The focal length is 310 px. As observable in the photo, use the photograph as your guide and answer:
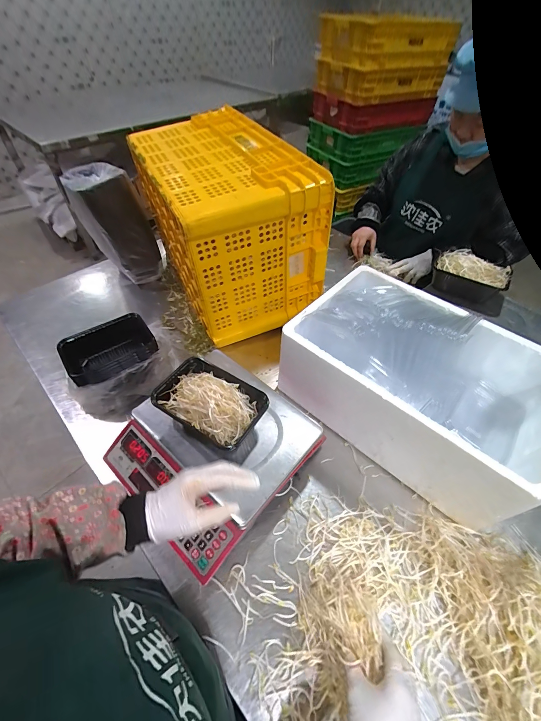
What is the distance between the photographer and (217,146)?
75.6 centimetres

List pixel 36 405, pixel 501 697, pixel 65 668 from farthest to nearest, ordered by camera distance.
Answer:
pixel 36 405 → pixel 501 697 → pixel 65 668

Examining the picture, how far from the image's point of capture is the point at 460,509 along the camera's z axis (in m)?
0.531

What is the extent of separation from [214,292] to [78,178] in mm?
511

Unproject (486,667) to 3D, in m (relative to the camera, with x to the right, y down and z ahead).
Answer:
(0.294, 0.417, 0.419)

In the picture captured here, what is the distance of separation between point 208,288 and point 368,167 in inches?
62.63

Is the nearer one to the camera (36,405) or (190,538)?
(190,538)

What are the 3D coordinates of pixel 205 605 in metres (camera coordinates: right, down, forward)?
(-0.102, 0.384, 0.484)

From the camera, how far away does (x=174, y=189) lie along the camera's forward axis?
62.8 centimetres

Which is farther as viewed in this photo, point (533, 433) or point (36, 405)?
point (36, 405)

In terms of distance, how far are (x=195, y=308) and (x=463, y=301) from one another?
2.424 feet

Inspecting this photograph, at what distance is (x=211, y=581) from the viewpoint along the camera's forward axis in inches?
19.70

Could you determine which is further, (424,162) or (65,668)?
(424,162)

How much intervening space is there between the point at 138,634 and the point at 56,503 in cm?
16.6

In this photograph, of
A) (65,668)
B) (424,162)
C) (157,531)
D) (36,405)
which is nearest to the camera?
(65,668)

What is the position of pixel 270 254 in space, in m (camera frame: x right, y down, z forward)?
(0.001, -0.236, 0.688)

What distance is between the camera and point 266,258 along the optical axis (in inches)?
27.19

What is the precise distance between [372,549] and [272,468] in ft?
0.736

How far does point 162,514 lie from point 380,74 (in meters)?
1.981

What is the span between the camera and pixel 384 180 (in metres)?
1.115

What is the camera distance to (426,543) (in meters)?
0.532

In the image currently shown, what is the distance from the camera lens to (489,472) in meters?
0.438

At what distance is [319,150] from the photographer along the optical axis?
6.224ft
